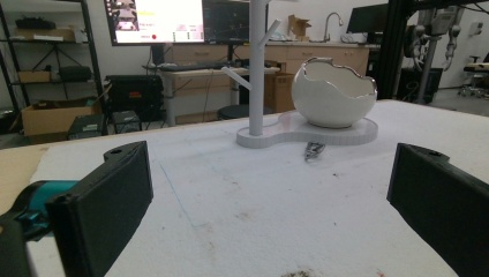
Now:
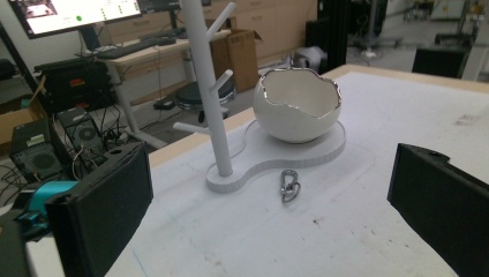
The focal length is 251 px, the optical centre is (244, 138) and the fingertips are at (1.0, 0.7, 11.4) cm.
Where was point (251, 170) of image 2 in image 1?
[281, 135]
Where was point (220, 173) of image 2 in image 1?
[251, 132]
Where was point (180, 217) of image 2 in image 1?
[207, 154]
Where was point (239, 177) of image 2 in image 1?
[268, 136]
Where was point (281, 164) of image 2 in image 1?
[310, 138]
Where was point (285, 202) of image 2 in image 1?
[308, 160]
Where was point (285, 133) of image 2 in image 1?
[318, 112]
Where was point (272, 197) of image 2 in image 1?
[296, 156]
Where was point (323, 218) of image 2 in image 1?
[343, 174]
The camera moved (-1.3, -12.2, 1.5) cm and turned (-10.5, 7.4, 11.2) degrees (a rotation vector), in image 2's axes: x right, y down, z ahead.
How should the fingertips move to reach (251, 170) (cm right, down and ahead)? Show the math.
In image 1: (281, 135)
Lens distortion: small
Corrected for the turn = (281, 135) rotated by (10.5, -7.4, -11.2) degrees = (243, 85)
Parallax in y = 85 - 170 = -85 px
Pixels from centre = 85 - 138 = -53 px
Depth = (focal length · move down - pixels from centre · move ahead) / parallax = (251 · (-12.2) - (-53) · 1.5) / (-85) = (-3062.2 - (-79.5)) / (-85) = -2982.7 / (-85) = 35.1 cm
Right of the camera = (x - centre x) · depth / focal length = (251 - 244) · 35.1 / 251 = 1.0 cm
Down from the camera = (y - centre y) · depth / focal length = (170 - 138) · 35.1 / 251 = 4.5 cm
From the fingertips = (right, down, depth) - fingertips = (1.0, 4.5, 35.1) - (1.0, 0.7, 11.4) = (0.0, 3.8, 23.7) cm
Would the fingertips close on that exact spot? no
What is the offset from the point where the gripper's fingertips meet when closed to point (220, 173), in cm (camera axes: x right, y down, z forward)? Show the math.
In image 1: (251, 132)
Lens distortion: small
Corrected for the turn = (251, 132) rotated by (10.5, -7.4, -11.2) degrees = (212, 87)
Parallax in y = 87 - 173 = -86 px
Pixels from centre = 87 - 138 = -51 px
Depth = (focal length · move down - pixels from centre · move ahead) / parallax = (251 · (-12.2) - (-51) · 1.5) / (-86) = (-3062.2 - (-76.5)) / (-86) = -2985.7 / (-86) = 34.7 cm
Right of the camera = (x - centre x) · depth / focal length = (220 - 244) · 34.7 / 251 = -3.3 cm
Down from the camera = (y - centre y) · depth / focal length = (173 - 138) · 34.7 / 251 = 4.8 cm
From the fingertips = (right, down, depth) - fingertips = (-3.3, 4.8, 34.7) - (1.0, 0.7, 11.4) = (-4.3, 4.1, 23.3) cm
Would the fingertips close on that exact spot? no
